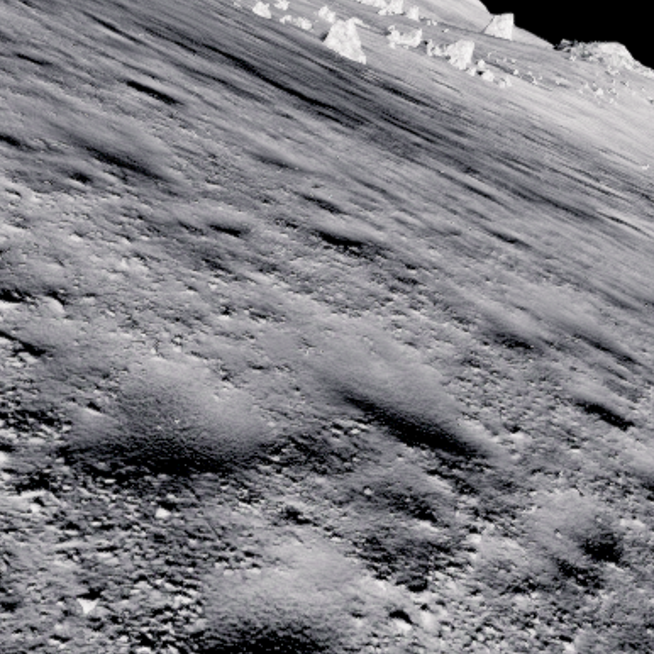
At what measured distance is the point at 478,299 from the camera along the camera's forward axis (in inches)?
249

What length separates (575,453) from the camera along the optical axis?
13.5 ft

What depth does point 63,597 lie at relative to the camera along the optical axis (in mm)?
1949

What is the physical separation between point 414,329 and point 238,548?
120 inches

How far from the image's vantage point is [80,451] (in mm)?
2555

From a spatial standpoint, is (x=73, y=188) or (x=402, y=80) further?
(x=402, y=80)

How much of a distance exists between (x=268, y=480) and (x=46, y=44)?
796cm

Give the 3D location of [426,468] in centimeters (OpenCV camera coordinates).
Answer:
(63, 91, 331)

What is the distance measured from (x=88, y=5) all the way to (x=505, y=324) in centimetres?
1057

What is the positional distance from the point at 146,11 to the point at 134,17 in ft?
5.11

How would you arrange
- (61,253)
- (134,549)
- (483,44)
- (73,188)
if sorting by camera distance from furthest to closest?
(483,44)
(73,188)
(61,253)
(134,549)

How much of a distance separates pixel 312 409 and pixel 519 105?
34.0 metres

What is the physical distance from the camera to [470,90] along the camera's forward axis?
30.8m

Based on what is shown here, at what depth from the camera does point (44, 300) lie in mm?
3452

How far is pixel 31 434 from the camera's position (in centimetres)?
255

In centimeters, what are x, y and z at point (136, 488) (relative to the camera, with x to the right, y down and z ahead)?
(-87, 75, 247)

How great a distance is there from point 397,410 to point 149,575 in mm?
2077

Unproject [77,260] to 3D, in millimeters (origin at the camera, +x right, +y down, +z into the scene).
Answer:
(-1699, -421, 3970)

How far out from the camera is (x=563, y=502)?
3505 millimetres

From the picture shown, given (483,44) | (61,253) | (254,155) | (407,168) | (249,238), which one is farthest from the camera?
(483,44)

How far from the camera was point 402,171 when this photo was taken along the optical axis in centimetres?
1049

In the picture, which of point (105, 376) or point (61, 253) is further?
point (61, 253)

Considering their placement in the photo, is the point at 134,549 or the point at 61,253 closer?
the point at 134,549
